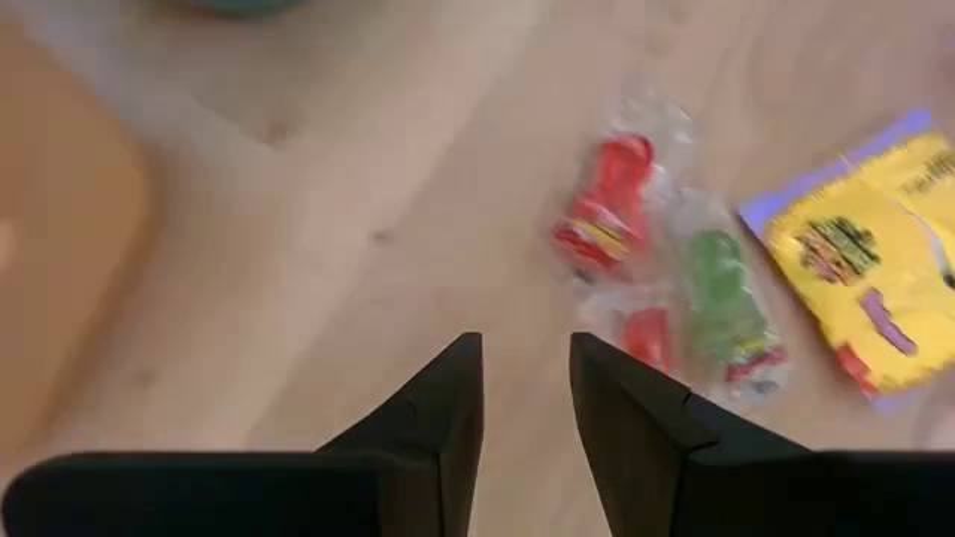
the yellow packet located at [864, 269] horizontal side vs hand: Right
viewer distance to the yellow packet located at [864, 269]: 6.2 inches
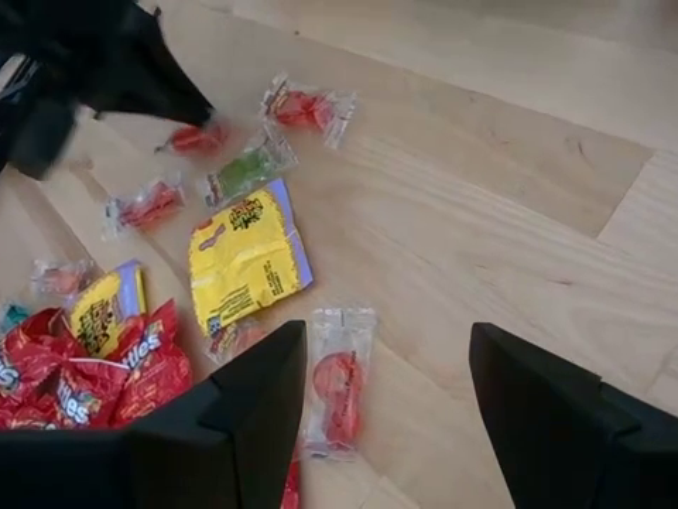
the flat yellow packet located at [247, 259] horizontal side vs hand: Left
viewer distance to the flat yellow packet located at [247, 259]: 10.8 inches
